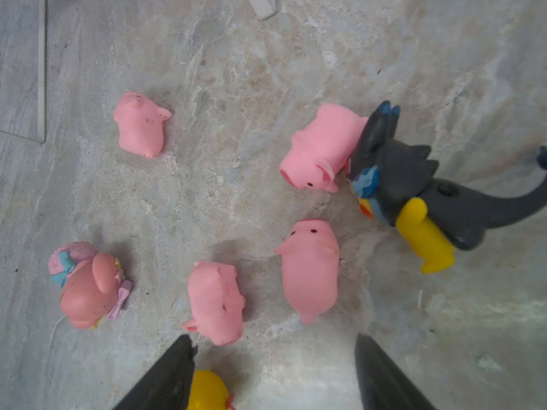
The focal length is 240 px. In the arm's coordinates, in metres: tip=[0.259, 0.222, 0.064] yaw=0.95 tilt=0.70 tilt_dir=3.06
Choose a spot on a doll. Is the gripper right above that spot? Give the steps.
Doll: pixel (209, 399)
Where the gripper would land: (303, 324)
Gap right in the picture ≈ -0.054 m
Gap up in the picture ≈ -0.043 m
Picture right, in the arm's axes = (cos(yaw), sin(yaw)) = (cos(0.95), sin(0.95)) = (0.582, 0.813)
Picture up, in the arm's axes = (-sin(yaw), cos(yaw)) = (-0.813, 0.582)
Move = gap right × picture right + gap up × picture up = -0.054 × (0.582, 0.813) + (-0.043) × (-0.813, 0.582) = (0.004, -0.069) m
Goal = tip + move = (0.259, 0.222) + (0.004, -0.069) = (0.263, 0.153) m
Distance to move = √(0.004² + (-0.069)²) = 0.069 m
Lined up (within 0.02 m)? 0.069 ≥ 0.02, so no
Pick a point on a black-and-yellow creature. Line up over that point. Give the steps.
Black-and-yellow creature: pixel (414, 188)
Where the gripper would land: (303, 324)
Gap right in the picture ≈ 0.051 m
Gap up in the picture ≈ 0.059 m
Picture right, in the arm's axes = (cos(yaw), sin(yaw)) = (cos(0.95), sin(0.95)) = (0.582, 0.813)
Picture up, in the arm's axes = (-sin(yaw), cos(yaw)) = (-0.813, 0.582)
Move = gap right × picture right + gap up × picture up = 0.051 × (0.582, 0.813) + 0.059 × (-0.813, 0.582) = (-0.018, 0.076) m
Goal = tip + move = (0.259, 0.222) + (-0.018, 0.076) = (0.241, 0.298) m
Distance to move = √((-0.018)² + 0.076²) = 0.078 m
Already lined up (within 0.02 m)? 0.078 ≥ 0.02, so no
